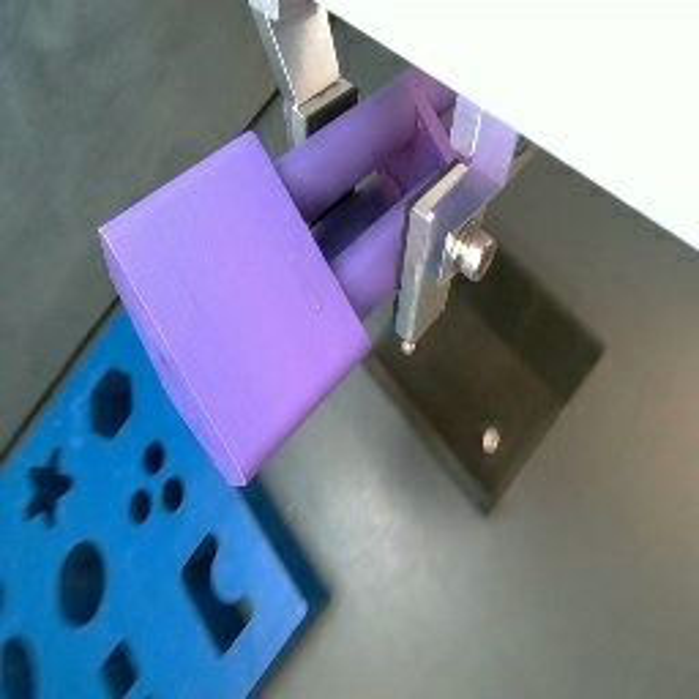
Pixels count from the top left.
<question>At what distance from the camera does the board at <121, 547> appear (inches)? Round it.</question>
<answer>Around 12 in.</answer>
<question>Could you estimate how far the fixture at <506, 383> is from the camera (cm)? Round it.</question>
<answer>Around 29 cm.</answer>
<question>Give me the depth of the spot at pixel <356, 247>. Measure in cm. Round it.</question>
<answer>Around 13 cm.</answer>
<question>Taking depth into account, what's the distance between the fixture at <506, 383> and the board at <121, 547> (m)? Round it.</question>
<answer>Around 0.28 m.</answer>
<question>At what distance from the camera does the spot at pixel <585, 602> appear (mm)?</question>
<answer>Around 260 mm.</answer>
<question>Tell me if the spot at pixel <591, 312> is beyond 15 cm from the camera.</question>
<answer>Yes.</answer>
